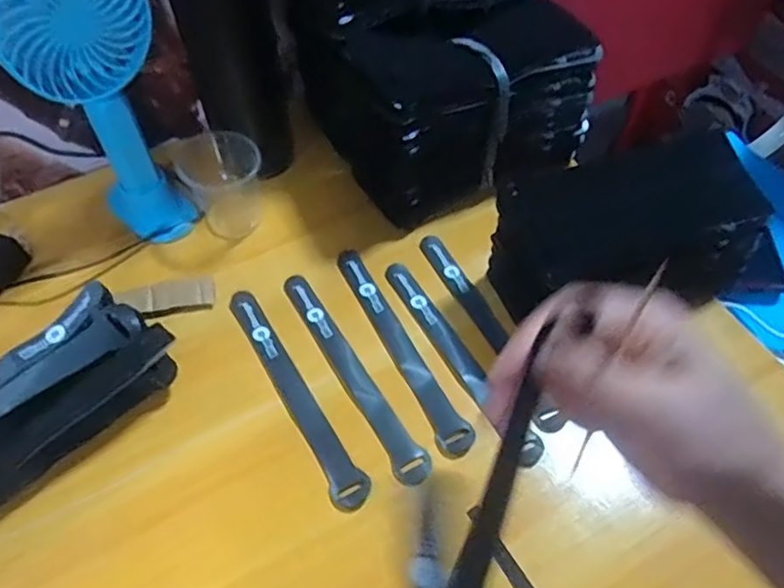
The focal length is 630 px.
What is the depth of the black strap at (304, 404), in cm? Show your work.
Edge pixels: (246, 292), (359, 508)
Real size ~ 17.8 cm
Size in the image = sqrt((359 - 246)**2 + (508 - 292)**2) = 244 px
Distance from the camera = focal length * real size / size in the image = 630 * 17.8 / 244 = 46.0 cm
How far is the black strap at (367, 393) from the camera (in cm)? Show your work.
Edge pixels: (298, 276), (421, 482)
Real size ~ 17.9 cm
Size in the image = sqrt((421 - 298)**2 + (482 - 276)**2) = 240 px
Distance from the camera = focal length * real size / size in the image = 630 * 17.9 / 240 = 47.0 cm
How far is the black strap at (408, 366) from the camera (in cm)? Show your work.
Edge pixels: (352, 250), (464, 454)
Real size ~ 17.8 cm
Size in the image = sqrt((464 - 352)**2 + (454 - 250)**2) = 233 px
Distance from the camera = focal length * real size / size in the image = 630 * 17.8 / 233 = 48.1 cm
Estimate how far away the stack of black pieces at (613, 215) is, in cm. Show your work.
Edge pixels: (488, 278), (770, 204)
Real size ~ 22.4 cm
Size in the image = sqrt((770 - 488)**2 + (278 - 204)**2) = 292 px
Distance from the camera = focal length * real size / size in the image = 630 * 22.4 / 292 = 48.3 cm
